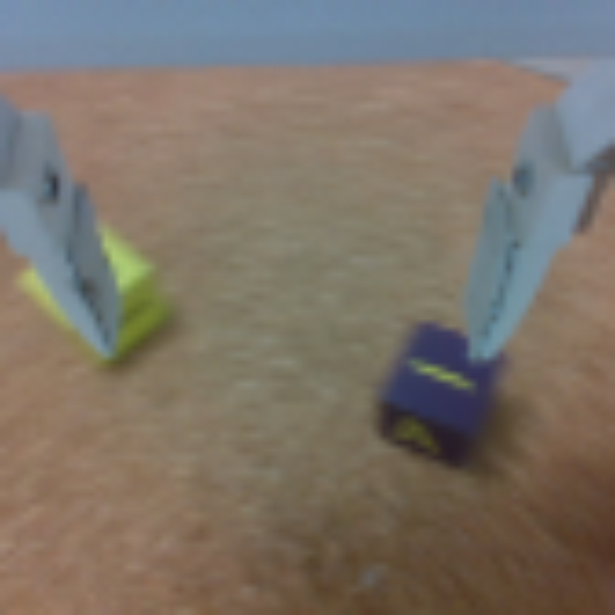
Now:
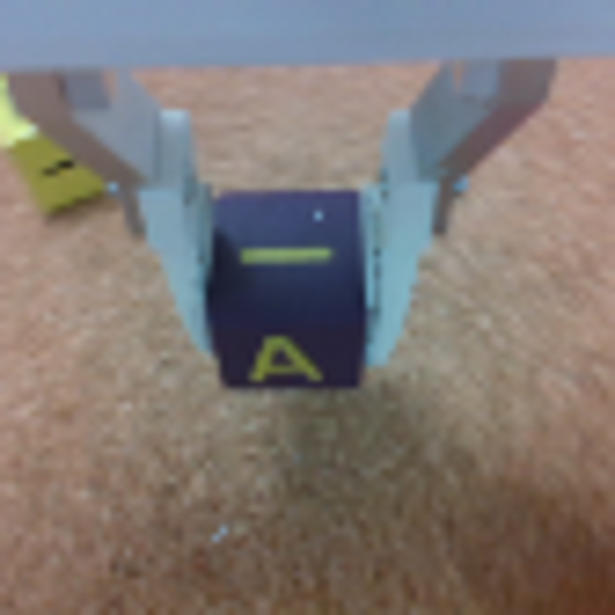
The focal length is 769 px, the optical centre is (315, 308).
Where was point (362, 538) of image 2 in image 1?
[481, 548]
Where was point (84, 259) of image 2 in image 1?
[159, 398]
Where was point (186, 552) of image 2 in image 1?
[355, 608]
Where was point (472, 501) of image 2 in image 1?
[547, 492]
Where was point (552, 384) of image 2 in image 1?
[568, 383]
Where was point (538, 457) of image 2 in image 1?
[580, 442]
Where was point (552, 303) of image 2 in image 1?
[542, 319]
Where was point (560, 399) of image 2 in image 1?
[577, 392]
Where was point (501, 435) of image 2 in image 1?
[547, 435]
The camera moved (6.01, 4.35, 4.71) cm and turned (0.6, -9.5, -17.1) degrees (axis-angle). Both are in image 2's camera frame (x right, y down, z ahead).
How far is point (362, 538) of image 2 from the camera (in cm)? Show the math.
In image 1: (481, 548)
Lens distortion: small
Without the rotation = (481, 548) rotated by (-0.6, 9.5, 17.1) degrees = (535, 627)
Parallax in x = 535 - 362 = 173 px
Pixels from centre = 535 - 315 = 220 px
Depth = (focal length * move right - pixels from centre * move ahead) / parallax = (769 * 6.01 - 220 * 4.71) / 173 = (4621.69 - 1036.2) / 173 = 3585.49 / 173 = 20.7 cm
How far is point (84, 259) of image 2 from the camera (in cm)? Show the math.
In image 1: (159, 398)
Lens distortion: small
Without the rotation = (159, 398) rotated by (-0.6, 9.5, 17.1) degrees = (266, 374)
Parallax in x = 266 - 84 = 182 px
Pixels from centre = 266 - 315 = -49 px
Depth = (focal length * move right - pixels from centre * move ahead) / parallax = (769 * 6.01 - (-49) * 4.71) / 182 = (4621.69 - (-230.79)) / 182 = 4852.48 / 182 = 26.7 cm
